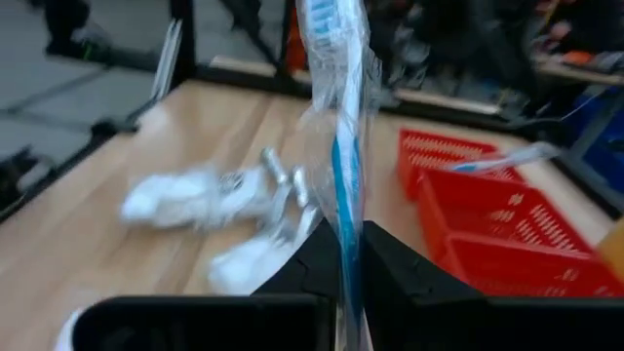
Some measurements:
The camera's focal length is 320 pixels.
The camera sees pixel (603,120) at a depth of 2438 mm.
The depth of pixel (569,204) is 480 mm.
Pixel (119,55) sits 658 mm from the camera.
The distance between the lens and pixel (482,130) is 672 mm.
